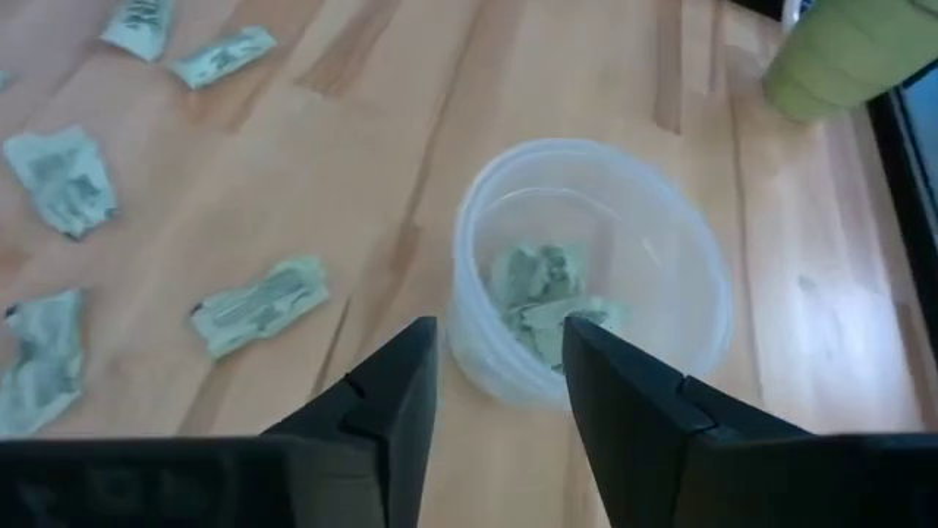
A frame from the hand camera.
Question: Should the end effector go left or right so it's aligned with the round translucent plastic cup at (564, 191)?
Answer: right

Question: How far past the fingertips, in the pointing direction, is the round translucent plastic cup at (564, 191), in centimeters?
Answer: about 10.8 cm

